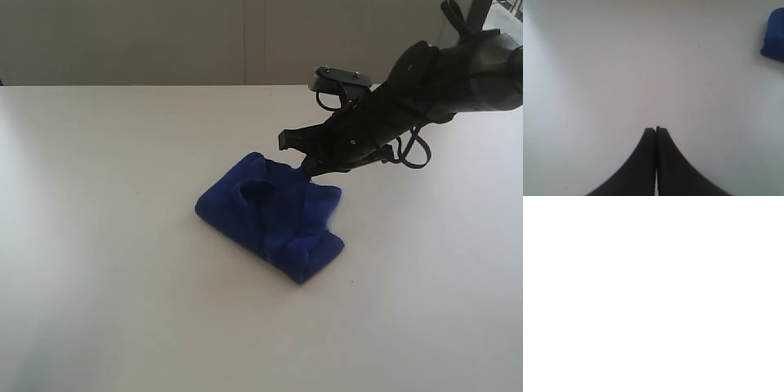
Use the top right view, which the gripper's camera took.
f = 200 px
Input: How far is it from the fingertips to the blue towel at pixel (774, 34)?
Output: My estimate: 314 millimetres.
